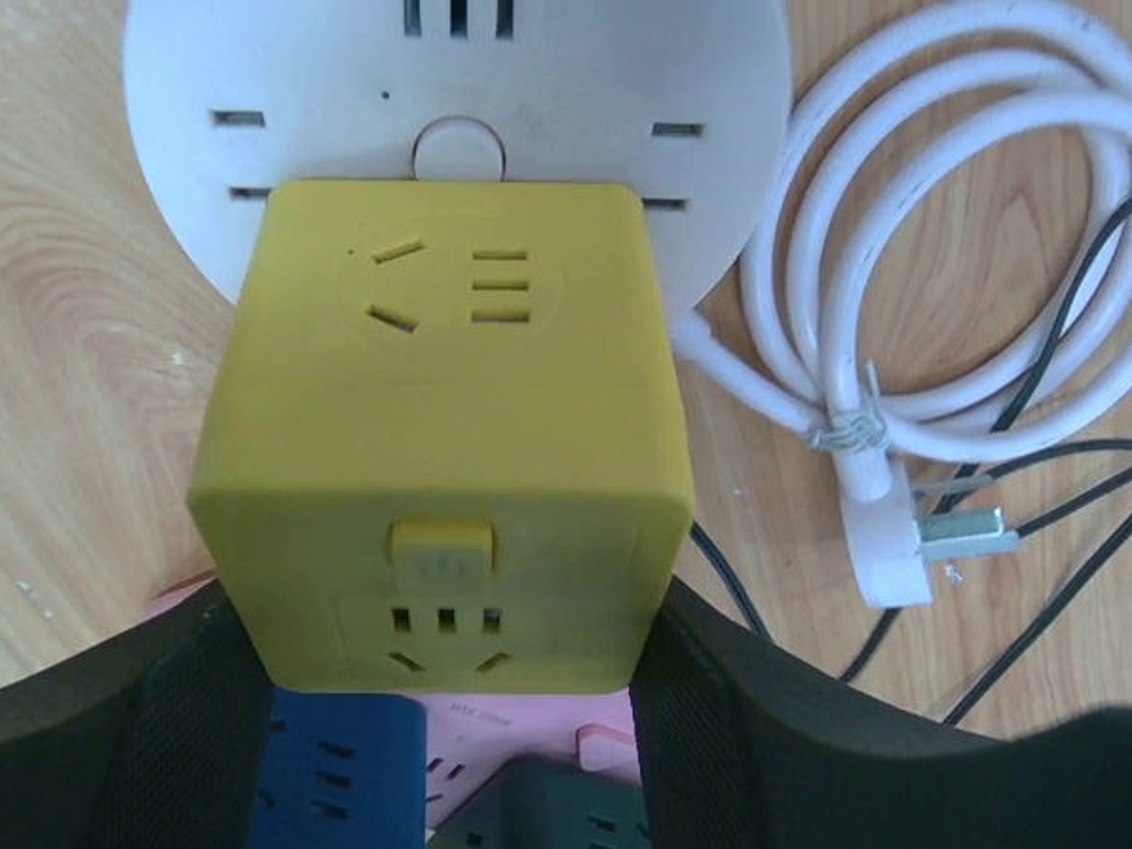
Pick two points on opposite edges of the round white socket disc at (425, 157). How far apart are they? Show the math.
Actual span ≈ 9.7 cm
Endpoints: (139, 157), (777, 157)
Apparent span = 777 − 139 = 638 px
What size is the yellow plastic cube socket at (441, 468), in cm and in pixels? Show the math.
Actual span ≈ 7.5 cm
Endpoints: (439, 689), (444, 182)
Apparent span = √((444 − 439)² + (689 − 182)²) = 507 px
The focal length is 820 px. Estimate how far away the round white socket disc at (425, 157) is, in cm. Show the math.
Distance = focal length × actual span ÷ apparent span = 820 × 9.7 ÷ 638 = 12.5 cm
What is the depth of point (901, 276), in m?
0.194
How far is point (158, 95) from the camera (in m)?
0.119
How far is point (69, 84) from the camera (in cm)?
15.1
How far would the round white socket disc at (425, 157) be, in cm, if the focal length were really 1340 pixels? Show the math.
Distance = focal length × actual span ÷ apparent span = 1340 × 9.7 ÷ 638 = 20.4 cm
